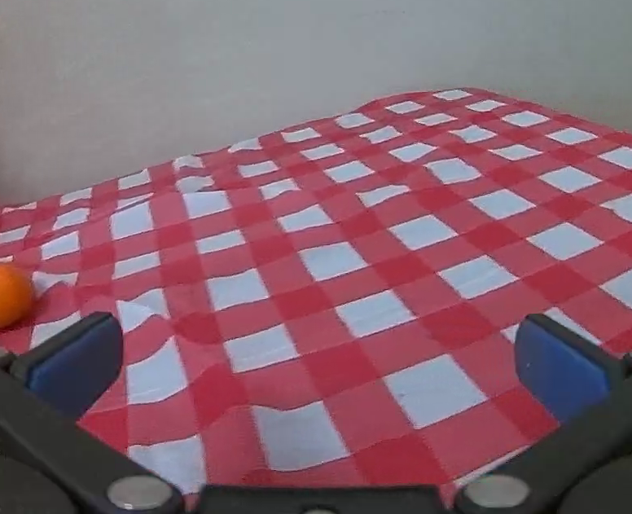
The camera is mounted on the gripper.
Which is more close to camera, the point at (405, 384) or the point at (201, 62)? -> The point at (405, 384), I think.
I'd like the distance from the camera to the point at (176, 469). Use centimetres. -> Depth: 21.5 centimetres.
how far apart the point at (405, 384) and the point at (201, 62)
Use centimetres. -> About 42.1 centimetres.
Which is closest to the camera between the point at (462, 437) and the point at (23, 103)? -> Going with the point at (462, 437).
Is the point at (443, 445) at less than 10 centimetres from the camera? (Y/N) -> N
